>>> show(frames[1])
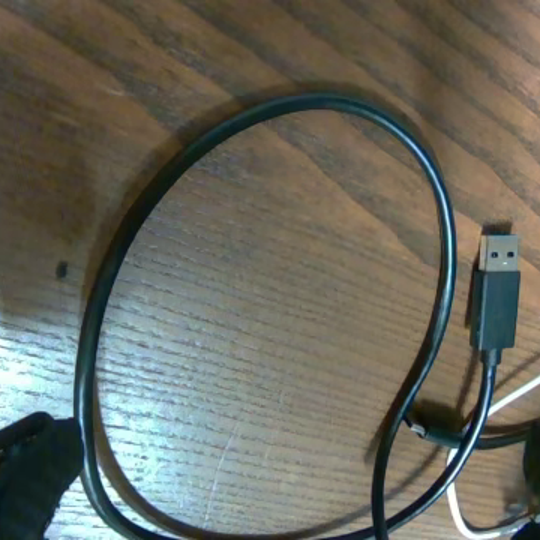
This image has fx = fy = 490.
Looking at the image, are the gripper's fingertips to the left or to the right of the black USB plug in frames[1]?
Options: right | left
left

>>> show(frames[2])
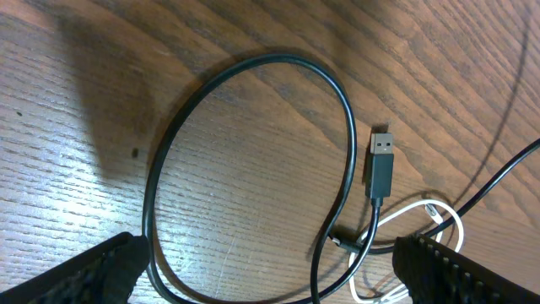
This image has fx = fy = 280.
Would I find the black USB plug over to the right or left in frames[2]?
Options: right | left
right

